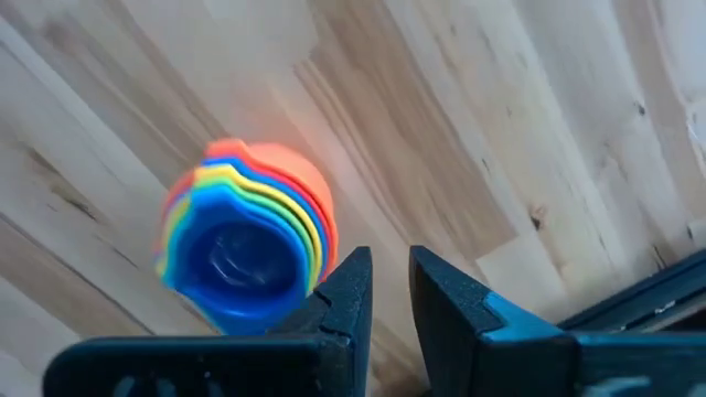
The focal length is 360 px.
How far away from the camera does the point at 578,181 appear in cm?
22.9

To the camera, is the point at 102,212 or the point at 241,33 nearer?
the point at 241,33

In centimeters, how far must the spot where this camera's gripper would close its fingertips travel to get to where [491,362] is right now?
5.5

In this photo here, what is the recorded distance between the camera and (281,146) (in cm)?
21.2

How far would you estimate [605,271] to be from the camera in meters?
0.257

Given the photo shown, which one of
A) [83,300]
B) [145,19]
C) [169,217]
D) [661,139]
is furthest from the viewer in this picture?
[83,300]

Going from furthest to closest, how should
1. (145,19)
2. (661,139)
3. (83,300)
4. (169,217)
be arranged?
1. (83,300)
2. (661,139)
3. (145,19)
4. (169,217)

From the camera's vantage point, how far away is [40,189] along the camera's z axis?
21.5 cm

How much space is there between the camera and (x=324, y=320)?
6.2 centimetres

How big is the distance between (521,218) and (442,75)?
109 mm

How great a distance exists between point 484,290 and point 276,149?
0.508 ft

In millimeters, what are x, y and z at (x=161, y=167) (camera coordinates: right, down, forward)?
(-119, -20, 214)

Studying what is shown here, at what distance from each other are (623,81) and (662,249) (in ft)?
0.426

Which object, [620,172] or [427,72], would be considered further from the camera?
[620,172]

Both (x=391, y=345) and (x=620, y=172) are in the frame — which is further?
(x=391, y=345)

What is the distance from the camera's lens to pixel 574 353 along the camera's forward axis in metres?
0.037

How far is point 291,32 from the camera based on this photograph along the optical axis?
0.190 m

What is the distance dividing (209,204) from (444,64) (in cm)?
14.4

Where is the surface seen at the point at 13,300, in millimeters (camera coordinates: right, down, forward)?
(-237, 69, 243)

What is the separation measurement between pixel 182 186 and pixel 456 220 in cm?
16.3

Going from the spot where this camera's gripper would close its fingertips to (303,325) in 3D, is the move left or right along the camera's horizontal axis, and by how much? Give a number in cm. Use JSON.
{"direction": "left", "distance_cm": 2.0}

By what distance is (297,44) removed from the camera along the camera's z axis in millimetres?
192

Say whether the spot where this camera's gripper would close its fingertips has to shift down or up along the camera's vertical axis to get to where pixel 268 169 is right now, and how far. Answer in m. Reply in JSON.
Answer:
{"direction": "up", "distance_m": 0.032}

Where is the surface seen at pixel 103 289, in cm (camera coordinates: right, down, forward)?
(-17.6, 6.2, 24.3)

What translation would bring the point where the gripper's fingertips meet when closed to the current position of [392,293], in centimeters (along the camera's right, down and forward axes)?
(1.3, 4.8, 14.6)

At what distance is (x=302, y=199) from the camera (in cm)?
16.2

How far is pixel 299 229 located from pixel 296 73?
0.303ft
